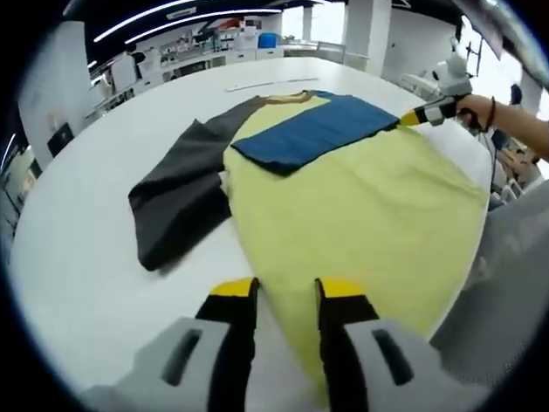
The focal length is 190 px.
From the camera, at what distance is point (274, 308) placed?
115 millimetres

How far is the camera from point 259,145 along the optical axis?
8.85 inches

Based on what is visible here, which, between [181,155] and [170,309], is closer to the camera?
[170,309]

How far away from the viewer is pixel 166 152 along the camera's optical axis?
24.6cm

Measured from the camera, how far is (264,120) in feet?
0.897

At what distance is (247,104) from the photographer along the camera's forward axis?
1.061 feet

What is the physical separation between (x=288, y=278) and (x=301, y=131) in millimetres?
202

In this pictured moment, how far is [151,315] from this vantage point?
0.351ft

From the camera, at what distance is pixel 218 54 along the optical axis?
5.612 ft

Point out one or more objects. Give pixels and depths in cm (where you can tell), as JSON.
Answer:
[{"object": "collar", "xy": [289, 98], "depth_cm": 33.3}, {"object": "white table", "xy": [101, 285]}, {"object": "yellow garment", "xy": [363, 206], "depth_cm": 16.4}]

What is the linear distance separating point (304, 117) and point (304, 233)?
0.213 m

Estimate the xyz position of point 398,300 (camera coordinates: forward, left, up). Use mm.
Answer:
(104, -94, -74)

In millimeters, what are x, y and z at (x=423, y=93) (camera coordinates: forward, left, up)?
(1335, -1757, 1342)

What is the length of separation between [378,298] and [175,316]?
154 mm

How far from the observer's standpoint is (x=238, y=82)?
474 mm

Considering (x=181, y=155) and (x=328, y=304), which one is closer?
(x=328, y=304)

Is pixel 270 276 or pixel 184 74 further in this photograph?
pixel 184 74

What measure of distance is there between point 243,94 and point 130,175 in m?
0.314
